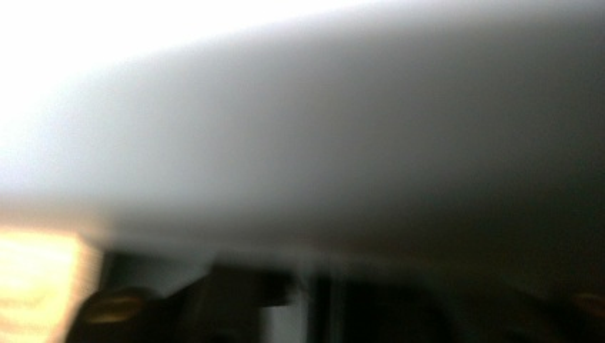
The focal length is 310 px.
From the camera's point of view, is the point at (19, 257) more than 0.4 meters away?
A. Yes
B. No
B.
